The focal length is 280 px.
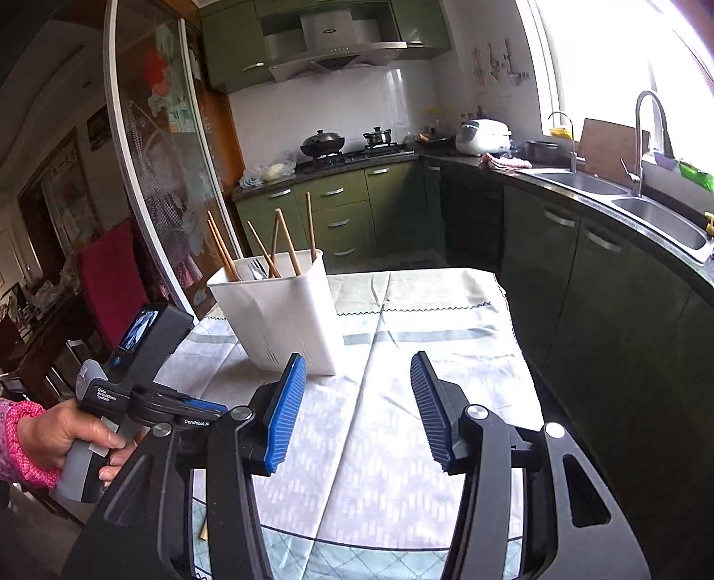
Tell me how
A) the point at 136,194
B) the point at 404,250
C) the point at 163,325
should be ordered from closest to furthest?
the point at 163,325 → the point at 136,194 → the point at 404,250

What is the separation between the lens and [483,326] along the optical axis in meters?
0.374

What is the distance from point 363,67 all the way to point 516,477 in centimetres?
251.1

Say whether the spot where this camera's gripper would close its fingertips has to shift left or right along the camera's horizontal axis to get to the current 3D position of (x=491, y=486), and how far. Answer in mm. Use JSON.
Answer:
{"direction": "right", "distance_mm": 32}

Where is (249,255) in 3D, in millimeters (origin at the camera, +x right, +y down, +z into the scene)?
(-742, -275, 1827)

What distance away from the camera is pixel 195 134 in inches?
45.78

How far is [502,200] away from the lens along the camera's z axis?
945 mm

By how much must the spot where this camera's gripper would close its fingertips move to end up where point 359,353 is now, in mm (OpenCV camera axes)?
(5, 47, 257)

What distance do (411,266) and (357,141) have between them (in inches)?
44.09

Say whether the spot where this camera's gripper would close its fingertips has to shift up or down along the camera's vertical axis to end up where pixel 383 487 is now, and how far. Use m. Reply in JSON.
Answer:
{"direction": "down", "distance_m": 0.152}

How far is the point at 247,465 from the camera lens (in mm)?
62

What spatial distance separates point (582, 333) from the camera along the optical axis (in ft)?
2.117

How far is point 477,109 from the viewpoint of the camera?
1464mm

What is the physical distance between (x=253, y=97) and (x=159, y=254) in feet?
5.644

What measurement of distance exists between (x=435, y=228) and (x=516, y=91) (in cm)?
112.1

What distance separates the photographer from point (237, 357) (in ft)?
1.390

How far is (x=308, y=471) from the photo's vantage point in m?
0.247

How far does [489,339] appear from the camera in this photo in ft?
1.148

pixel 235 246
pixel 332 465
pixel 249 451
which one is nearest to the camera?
pixel 249 451

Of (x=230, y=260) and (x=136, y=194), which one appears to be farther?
(x=136, y=194)

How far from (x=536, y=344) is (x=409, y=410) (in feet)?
3.073

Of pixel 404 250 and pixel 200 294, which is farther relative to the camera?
pixel 404 250

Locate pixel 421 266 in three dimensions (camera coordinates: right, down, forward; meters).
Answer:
(0.471, -0.201, 1.912)

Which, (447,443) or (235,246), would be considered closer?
(447,443)

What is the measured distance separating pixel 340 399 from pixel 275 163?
2164mm

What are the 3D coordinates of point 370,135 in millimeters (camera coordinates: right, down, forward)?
(111, -1148, 1749)

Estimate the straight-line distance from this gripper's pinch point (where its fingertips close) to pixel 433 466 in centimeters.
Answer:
18.4
